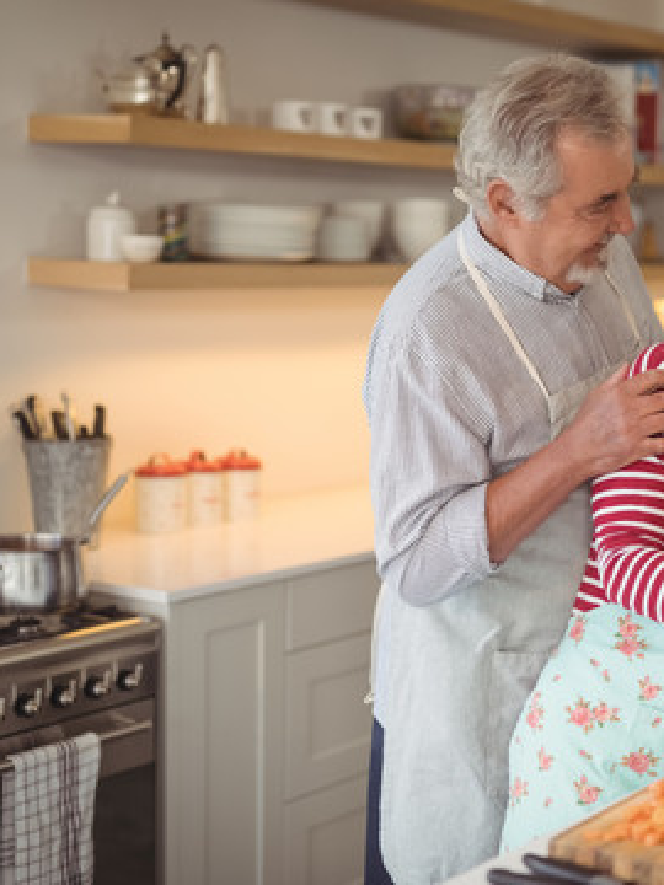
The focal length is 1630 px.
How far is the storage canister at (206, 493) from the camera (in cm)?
367.4
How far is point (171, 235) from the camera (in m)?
3.469
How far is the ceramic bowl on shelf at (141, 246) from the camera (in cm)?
331.8
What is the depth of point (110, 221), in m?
3.340
